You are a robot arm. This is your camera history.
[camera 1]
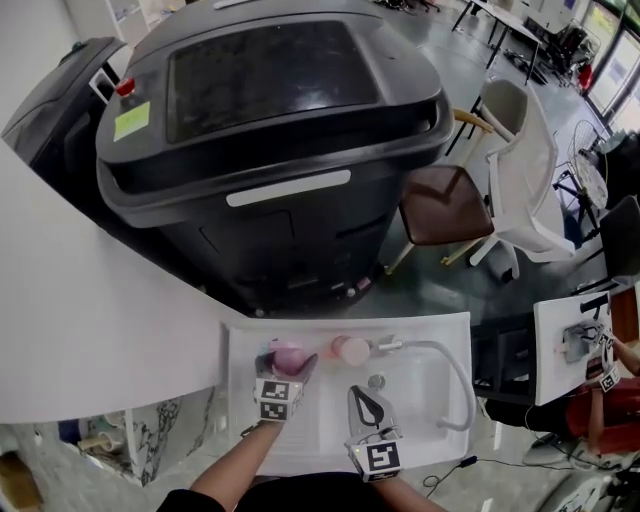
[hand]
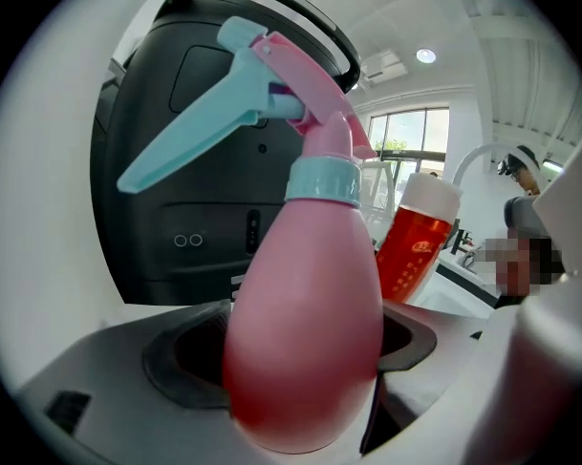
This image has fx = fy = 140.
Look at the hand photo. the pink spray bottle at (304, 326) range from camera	4.2cm.
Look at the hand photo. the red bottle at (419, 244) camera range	10.2cm.
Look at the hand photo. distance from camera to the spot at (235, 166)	22.0cm.
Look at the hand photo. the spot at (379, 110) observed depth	375.1cm.
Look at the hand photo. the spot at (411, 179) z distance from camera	10.7cm.
